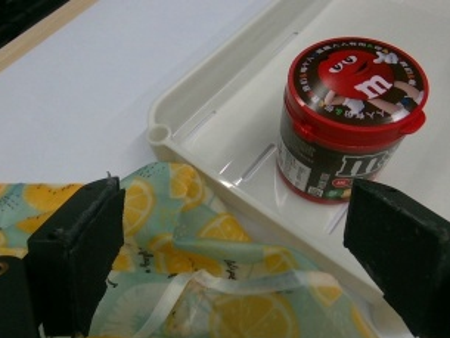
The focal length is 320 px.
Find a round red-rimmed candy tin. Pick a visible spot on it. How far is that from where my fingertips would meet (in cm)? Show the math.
Where the fingertips would meet: pixel (233, 198), depth ~ 11.4 cm
Round red-rimmed candy tin: pixel (357, 83), depth ~ 14.9 cm
Forward = object depth - fingertip depth = 14.9 - 11.4 = 3.5 cm
Right of the fingertips ~ 6.1 cm
Down from the fingertips ~ -5.1 cm
Straight-line distance = sqrt(forward**2 + right**2 + down**2) = sqrt(3.5**2 + 6.1**2 + (-5.1)**2) = 8.7 cm
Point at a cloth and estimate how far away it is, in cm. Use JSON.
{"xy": [214, 292], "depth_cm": 16.5}
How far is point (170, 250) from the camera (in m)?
0.159
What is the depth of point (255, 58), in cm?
27.7
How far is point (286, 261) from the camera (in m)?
0.150
